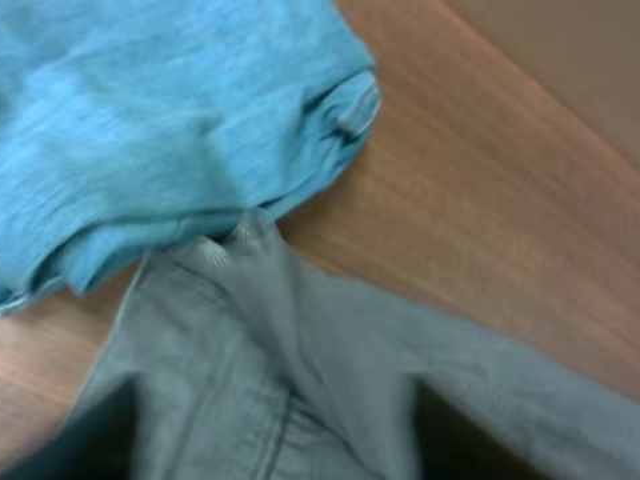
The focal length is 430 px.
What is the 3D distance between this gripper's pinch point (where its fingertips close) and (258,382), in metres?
0.15

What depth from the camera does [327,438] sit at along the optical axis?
25.1cm

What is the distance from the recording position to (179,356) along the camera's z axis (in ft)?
0.74

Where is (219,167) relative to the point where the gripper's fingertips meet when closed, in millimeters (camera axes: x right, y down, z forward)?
(-36, -67, 97)

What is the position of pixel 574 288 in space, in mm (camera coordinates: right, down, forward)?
(207, 40, 373)

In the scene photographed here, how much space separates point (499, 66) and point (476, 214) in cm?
13.5

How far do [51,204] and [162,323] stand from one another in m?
0.10

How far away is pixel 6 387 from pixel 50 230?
101mm

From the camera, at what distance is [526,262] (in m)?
0.35

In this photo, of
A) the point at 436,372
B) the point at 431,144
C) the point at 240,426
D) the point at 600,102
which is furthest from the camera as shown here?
the point at 600,102

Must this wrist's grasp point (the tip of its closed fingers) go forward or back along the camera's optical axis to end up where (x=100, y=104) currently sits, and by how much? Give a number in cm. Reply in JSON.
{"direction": "forward", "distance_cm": 7.6}

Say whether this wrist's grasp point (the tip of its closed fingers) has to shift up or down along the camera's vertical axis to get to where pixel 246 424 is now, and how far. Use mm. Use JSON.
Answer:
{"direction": "down", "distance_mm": 67}

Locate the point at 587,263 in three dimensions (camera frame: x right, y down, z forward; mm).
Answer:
(224, 20, 384)

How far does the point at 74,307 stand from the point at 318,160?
0.14m

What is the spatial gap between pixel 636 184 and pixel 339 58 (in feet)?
1.14

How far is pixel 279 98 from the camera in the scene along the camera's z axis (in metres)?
0.22

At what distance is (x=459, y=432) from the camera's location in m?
0.07

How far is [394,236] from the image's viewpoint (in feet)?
0.99

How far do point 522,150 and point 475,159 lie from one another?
0.05 meters

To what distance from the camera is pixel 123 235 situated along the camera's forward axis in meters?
0.16

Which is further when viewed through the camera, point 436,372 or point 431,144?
point 431,144

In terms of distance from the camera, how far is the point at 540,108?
390 millimetres

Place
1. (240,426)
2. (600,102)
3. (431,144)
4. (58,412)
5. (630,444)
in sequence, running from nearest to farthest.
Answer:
(58,412) → (240,426) → (431,144) → (630,444) → (600,102)

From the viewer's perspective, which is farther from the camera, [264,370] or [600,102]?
[600,102]

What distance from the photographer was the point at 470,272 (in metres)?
0.33

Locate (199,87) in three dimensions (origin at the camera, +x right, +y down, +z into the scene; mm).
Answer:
(-60, -75, 208)
